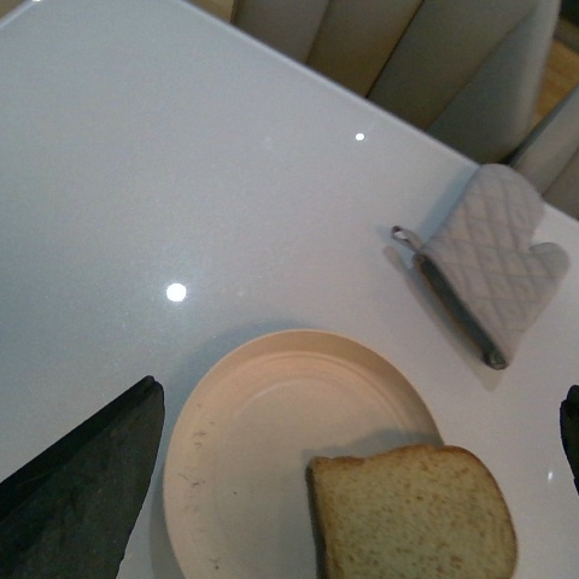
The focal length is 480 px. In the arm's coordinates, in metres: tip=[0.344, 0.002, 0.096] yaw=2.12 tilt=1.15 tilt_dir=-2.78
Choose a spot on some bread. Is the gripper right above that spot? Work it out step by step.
Bread: at (419, 512)
Going straight down, the gripper lands at: (172, 534)
Gap right in the image: about 0.162 m
Gap up in the image: about 0.022 m
Image right, in the arm's axes = (cos(yaw), sin(yaw)) = (cos(2.12), sin(2.12)) = (-0.522, 0.853)
Image up, in the arm's axes = (-sin(yaw), cos(yaw)) = (-0.853, -0.522)
Move = gap right * image right + gap up * image up = 0.162 * (-0.522, 0.853) + 0.022 * (-0.853, -0.522) = (-0.103, 0.127) m
New position = tip + move = (0.344, 0.002) + (-0.103, 0.127) = (0.241, 0.129) m
Length of the move = sqrt((-0.103)^2 + 0.127^2) = 0.164 m
Lined up (within 0.02 m)? 0.164 >= 0.02, so no
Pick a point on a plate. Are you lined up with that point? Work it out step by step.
Plate: at (298, 395)
Going straight down, the gripper lands at: (172, 534)
Gap right in the image: about 0.087 m
Gap up in the image: about 0.111 m
Image right, in the arm's axes = (cos(yaw), sin(yaw)) = (cos(2.12), sin(2.12)) = (-0.522, 0.853)
Image up, in the arm's axes = (-sin(yaw), cos(yaw)) = (-0.853, -0.522)
Move = gap right * image right + gap up * image up = 0.087 * (-0.522, 0.853) + 0.111 * (-0.853, -0.522) = (-0.140, 0.016) m
New position = tip + move = (0.344, 0.002) + (-0.140, 0.016) = (0.204, 0.018) m
Length of the move = sqrt((-0.140)^2 + 0.016^2) = 0.141 m
Lined up (within 0.02 m)? 0.141 >= 0.02, so no
